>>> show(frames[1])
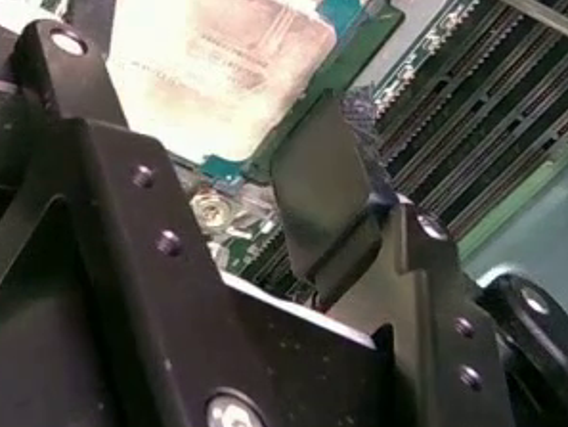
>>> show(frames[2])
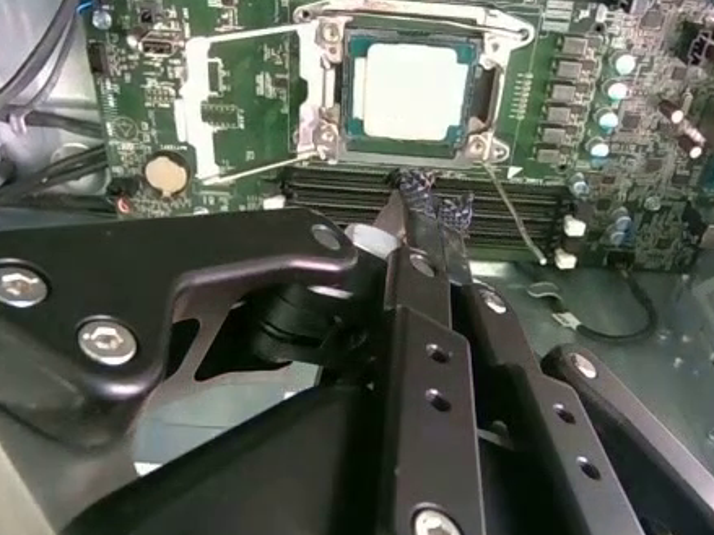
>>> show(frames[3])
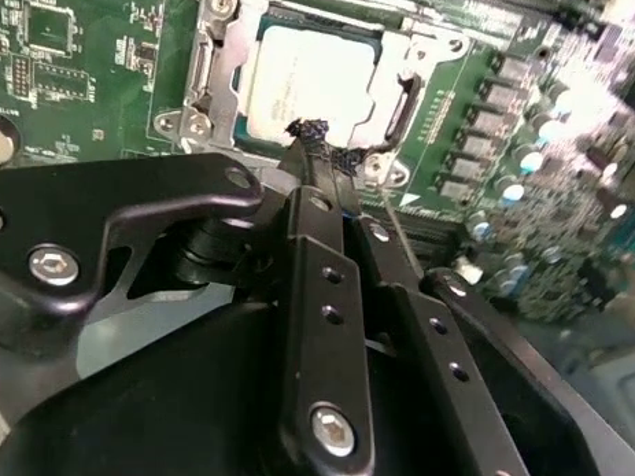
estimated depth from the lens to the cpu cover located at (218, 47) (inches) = 7
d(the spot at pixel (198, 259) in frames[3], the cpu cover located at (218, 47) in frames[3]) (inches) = 4
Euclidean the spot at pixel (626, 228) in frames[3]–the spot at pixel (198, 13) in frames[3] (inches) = 8
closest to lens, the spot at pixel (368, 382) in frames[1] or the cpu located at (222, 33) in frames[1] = spot at pixel (368, 382) in frames[1]
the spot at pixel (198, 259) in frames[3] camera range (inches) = 4
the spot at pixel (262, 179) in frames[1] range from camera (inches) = 7
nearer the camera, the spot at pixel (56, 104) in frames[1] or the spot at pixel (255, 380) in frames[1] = spot at pixel (255, 380) in frames[1]
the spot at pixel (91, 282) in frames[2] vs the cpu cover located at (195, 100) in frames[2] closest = spot at pixel (91, 282) in frames[2]
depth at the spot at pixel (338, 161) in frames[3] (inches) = 6
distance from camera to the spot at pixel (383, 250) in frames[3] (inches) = 5
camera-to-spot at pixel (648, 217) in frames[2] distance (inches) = 13
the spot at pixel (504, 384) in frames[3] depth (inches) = 4
